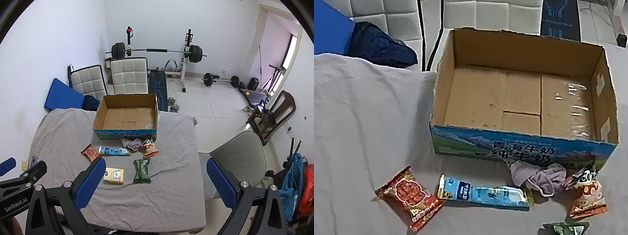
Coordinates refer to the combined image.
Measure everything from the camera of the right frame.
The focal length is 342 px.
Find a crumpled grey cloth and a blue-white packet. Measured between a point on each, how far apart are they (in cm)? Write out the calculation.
Crumpled grey cloth: pixel (537, 175), depth ≈ 52.1 cm
Blue-white packet: pixel (484, 193), depth ≈ 52.1 cm
Offset across the image ≈ 8.6 cm
Depth offset = 52.1 − 52.1 = 0.0 cm
Distance = √(offset across the image² + depth offset²) = √(8.6² + 0.0²) = 8.6 cm
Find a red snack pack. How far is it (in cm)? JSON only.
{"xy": [411, 197], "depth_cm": 51.4}
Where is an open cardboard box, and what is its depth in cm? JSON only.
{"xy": [523, 96], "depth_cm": 63.2}
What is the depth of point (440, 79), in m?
0.544
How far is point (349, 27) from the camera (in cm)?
98.7
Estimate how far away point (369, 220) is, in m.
0.508
